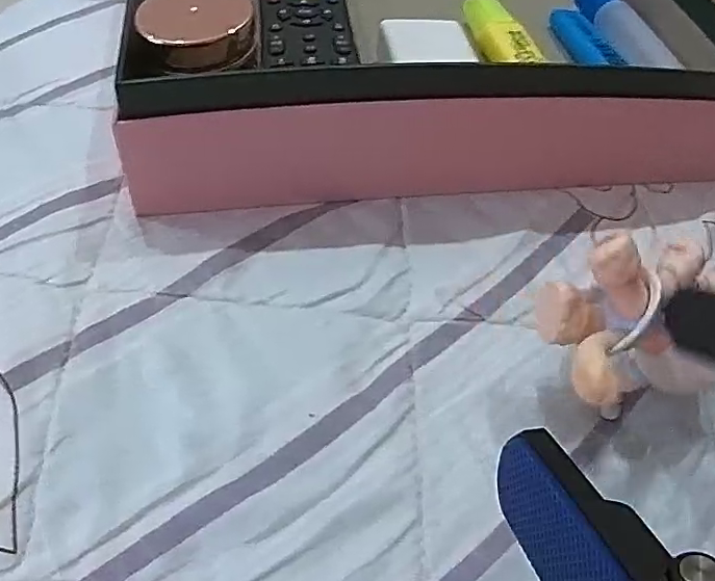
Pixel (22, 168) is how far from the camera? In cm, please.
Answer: 23.0 centimetres.
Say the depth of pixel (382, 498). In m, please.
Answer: 0.173 metres.
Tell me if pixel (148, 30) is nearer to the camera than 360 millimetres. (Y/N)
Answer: Y.
